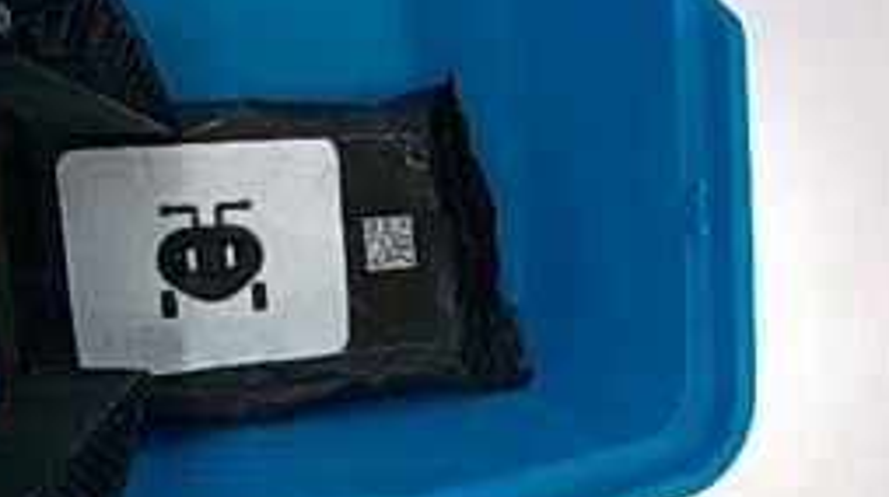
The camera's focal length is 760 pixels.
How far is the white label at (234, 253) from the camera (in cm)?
18.9
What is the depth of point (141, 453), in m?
0.194
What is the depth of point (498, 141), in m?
0.240
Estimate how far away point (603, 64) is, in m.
0.207
